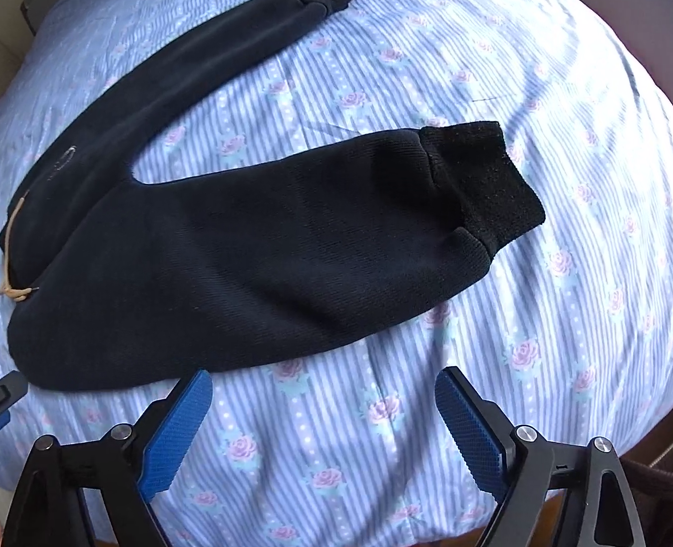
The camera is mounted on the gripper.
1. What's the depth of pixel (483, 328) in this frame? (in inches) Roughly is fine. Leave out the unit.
7
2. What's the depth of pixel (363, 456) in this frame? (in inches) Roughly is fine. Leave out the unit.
7
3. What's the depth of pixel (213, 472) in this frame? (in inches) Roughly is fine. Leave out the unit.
7
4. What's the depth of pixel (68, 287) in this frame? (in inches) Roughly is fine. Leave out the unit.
7
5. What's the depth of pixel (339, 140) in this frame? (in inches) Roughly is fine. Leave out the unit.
8
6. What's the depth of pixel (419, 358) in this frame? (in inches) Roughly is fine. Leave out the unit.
7
